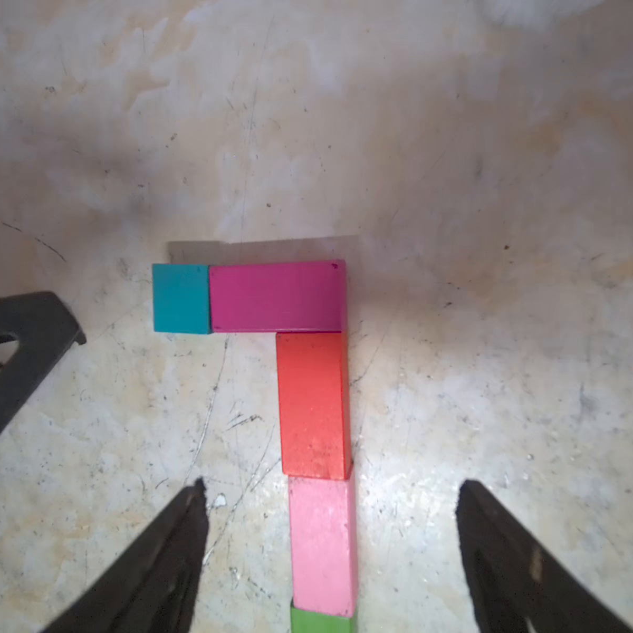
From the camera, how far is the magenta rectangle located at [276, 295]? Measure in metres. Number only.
0.160
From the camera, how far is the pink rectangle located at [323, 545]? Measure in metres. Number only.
0.167
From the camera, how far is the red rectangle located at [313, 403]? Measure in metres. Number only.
0.160
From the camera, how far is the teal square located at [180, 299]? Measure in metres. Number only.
0.171
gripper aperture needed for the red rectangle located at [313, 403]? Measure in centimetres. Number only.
3.2
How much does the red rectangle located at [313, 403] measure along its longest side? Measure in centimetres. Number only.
6.2
